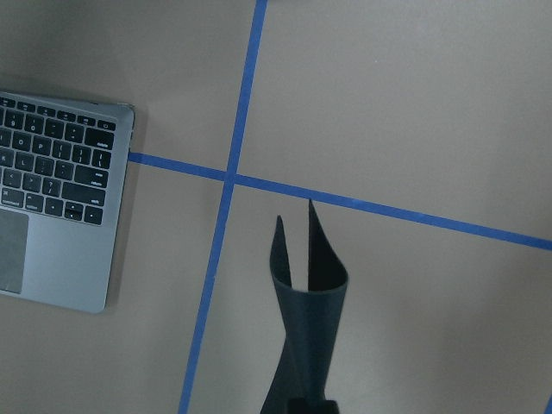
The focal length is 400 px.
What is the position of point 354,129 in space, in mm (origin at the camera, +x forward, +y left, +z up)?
(381, -74, 72)

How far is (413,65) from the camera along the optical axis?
0.369 m

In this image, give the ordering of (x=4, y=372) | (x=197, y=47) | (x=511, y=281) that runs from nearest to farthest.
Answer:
(x=197, y=47), (x=511, y=281), (x=4, y=372)

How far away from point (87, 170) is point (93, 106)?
6.1 cm

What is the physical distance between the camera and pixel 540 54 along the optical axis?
0.366 meters

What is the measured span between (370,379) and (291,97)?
308 millimetres

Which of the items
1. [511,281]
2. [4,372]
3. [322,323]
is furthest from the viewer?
[4,372]

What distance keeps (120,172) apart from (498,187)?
36.8 cm

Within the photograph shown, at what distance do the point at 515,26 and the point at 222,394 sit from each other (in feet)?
1.542

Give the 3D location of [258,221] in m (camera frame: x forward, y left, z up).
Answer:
(0.398, 0.018, -0.016)

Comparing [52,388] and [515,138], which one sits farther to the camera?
[52,388]

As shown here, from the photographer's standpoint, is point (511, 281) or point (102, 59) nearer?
point (102, 59)

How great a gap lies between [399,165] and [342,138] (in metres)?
0.061

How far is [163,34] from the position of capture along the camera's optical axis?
0.367 m

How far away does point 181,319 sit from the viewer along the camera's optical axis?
420 millimetres

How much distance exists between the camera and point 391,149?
0.383m

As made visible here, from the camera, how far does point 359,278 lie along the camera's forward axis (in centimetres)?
40.7

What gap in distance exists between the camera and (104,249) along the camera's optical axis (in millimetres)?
398

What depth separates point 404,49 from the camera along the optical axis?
367 millimetres

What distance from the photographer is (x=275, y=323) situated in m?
0.418

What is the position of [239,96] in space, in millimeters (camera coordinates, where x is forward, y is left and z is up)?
(377, 35, 104)

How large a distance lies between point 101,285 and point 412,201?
325 mm
